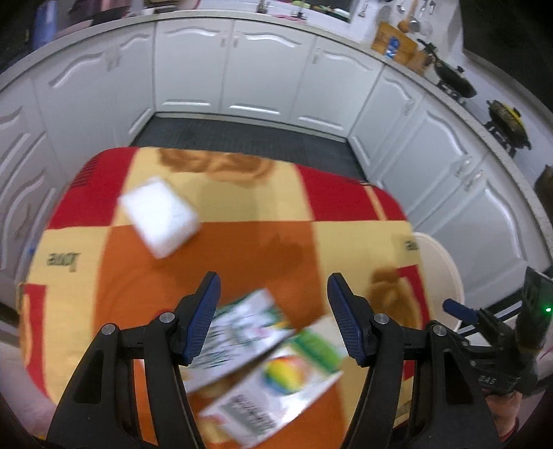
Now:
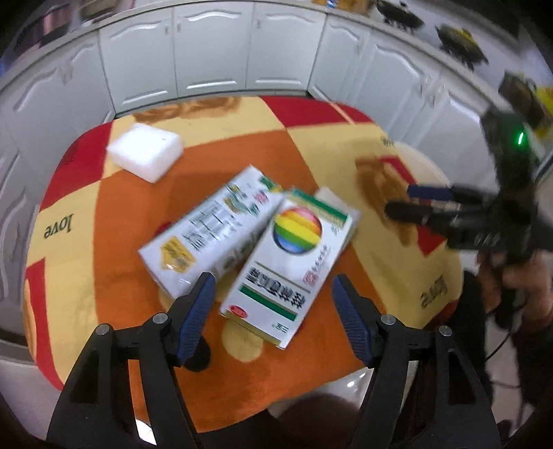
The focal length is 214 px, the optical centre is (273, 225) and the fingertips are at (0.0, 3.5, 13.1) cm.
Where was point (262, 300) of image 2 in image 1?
[242, 418]
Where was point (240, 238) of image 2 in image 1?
[234, 366]
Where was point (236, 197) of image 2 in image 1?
[239, 326]
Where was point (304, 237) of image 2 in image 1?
[287, 387]
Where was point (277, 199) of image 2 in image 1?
[277, 336]
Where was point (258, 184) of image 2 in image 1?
[264, 315]
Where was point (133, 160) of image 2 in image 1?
[142, 226]
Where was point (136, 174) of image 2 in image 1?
[145, 241]
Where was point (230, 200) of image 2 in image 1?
[232, 328]
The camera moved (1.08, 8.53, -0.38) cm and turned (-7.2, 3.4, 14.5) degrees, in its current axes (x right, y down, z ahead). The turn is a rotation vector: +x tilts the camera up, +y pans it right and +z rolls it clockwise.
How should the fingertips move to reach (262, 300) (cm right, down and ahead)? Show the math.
In image 1: (242, 418)
Lens distortion: too large to triangulate
Depth ≈ 13.2 cm
Right of the camera ≈ -0.7 cm
Down from the camera ≈ 4.8 cm
From the fingertips = (right, down, depth) - fingertips = (-0.7, 4.8, 13.2) - (0.0, 3.5, 13.1) = (-0.7, 1.3, 0.1) cm
Is that point where the fingertips would close? maybe
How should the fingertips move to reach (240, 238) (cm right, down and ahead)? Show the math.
In image 1: (234, 366)
Lens distortion: too large to triangulate
Depth ≈ 14.7 cm
Right of the camera = (x - centre x) · depth / focal length = (240 - 273) · 14.7 / 214 = -2.3 cm
Down from the camera = (y - centre y) · depth / focal length = (238 - 225) · 14.7 / 214 = 0.9 cm
From the fingertips = (right, down, depth) - fingertips = (-2.3, 0.9, 14.7) - (0.0, 3.5, 13.1) = (-2.3, -2.6, 1.6) cm
Is that point where the fingertips would close? no
